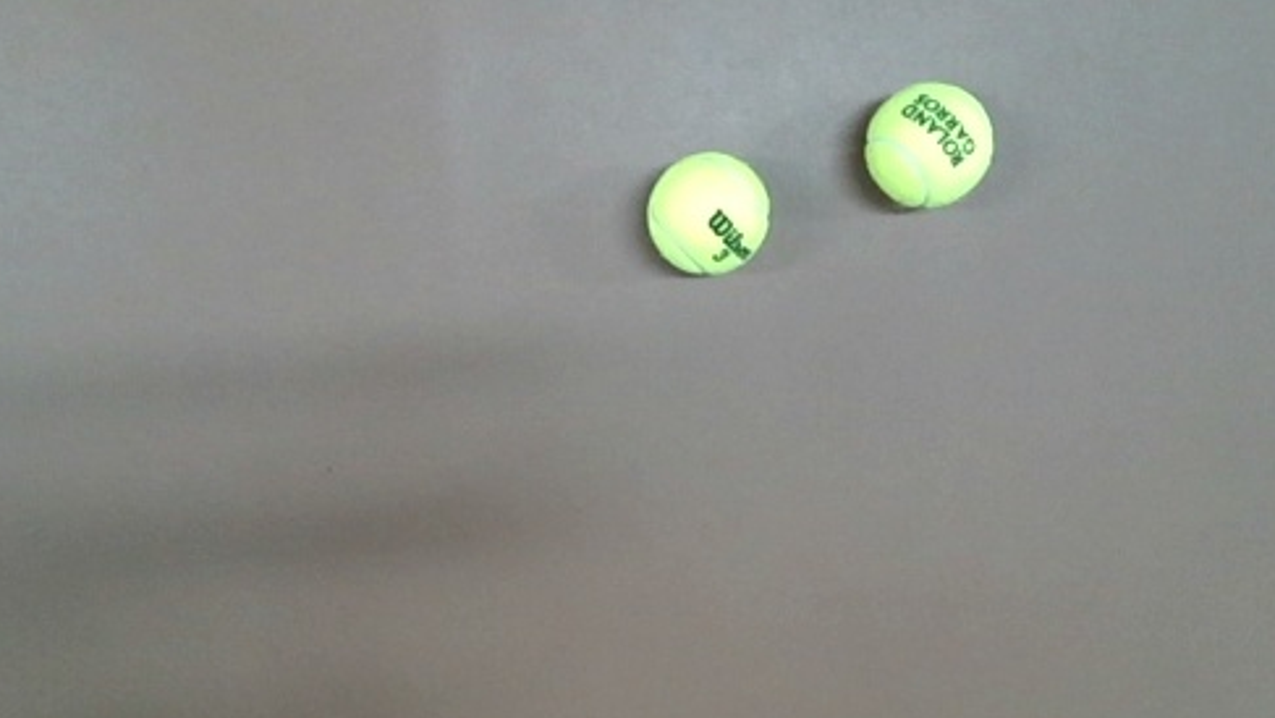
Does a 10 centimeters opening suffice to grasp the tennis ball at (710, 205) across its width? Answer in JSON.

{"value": true}

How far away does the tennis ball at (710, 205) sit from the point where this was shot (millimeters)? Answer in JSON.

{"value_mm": 547}

